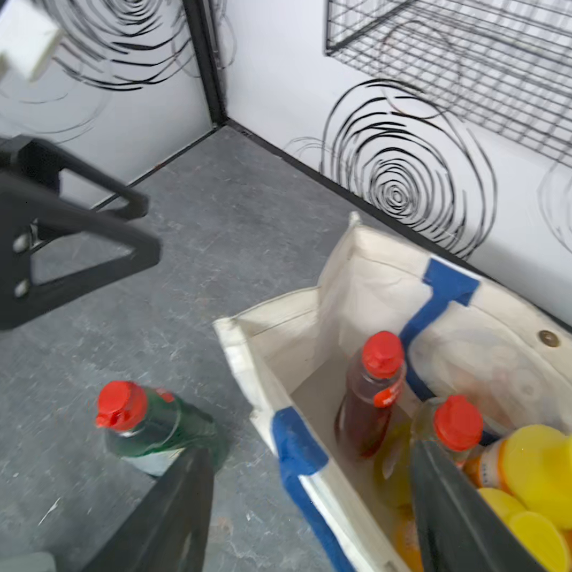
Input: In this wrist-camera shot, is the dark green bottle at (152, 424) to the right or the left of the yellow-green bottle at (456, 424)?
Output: left
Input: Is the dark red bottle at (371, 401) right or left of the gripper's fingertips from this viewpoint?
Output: right
